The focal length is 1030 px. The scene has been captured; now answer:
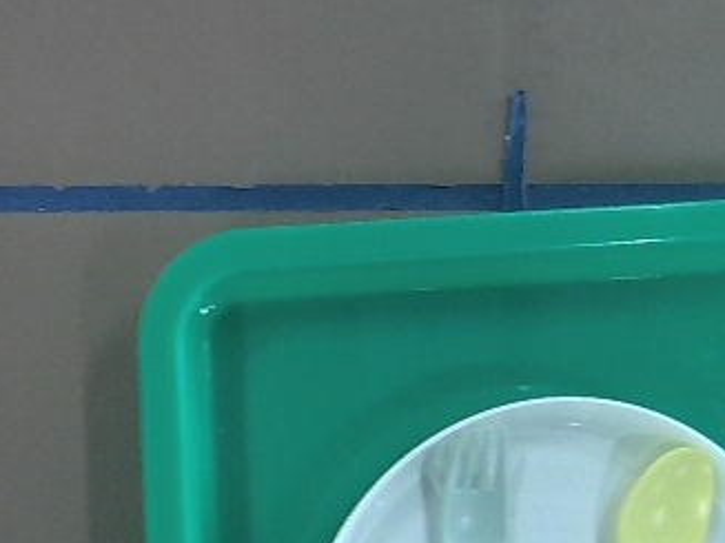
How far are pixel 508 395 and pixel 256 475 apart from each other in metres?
0.096

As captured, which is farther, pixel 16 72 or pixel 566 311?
pixel 566 311

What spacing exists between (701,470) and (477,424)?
8.3 cm

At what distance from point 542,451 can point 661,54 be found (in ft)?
0.512

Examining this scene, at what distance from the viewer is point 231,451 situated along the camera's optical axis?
360 mm

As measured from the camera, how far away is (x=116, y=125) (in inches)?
14.39

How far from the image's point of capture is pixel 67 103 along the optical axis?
1.195 feet

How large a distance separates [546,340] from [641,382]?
0.128 feet

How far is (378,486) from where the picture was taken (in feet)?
1.186

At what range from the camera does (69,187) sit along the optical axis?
36.5cm

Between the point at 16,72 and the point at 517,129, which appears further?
the point at 517,129

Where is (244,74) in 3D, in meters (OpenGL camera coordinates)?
(-0.043, 0.072, -0.374)

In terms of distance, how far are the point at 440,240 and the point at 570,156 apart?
78 mm

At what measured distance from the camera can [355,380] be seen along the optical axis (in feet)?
1.222

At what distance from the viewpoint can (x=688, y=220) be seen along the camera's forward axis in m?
0.369

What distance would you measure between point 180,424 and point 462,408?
0.346 feet

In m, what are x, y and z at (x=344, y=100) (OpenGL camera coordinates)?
(-0.007, 0.063, -0.381)

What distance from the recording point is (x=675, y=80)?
0.406 metres

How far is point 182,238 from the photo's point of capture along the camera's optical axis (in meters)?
0.373

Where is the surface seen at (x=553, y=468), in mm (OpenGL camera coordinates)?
(67, -70, -380)
